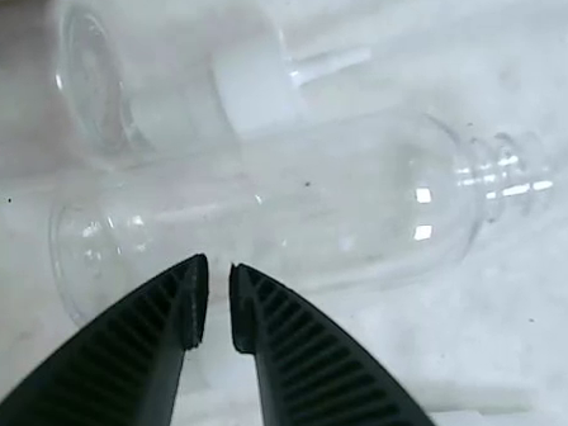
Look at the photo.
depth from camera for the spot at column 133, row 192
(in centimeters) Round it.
16 centimeters, roughly.
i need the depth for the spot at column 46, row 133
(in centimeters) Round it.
15 centimeters.
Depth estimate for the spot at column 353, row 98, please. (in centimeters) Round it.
The depth is 15 centimeters.
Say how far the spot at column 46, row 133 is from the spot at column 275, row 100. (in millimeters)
That's roughly 60 millimeters.
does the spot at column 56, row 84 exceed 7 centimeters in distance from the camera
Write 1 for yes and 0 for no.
1
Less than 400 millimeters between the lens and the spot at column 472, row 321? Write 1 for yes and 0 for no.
1
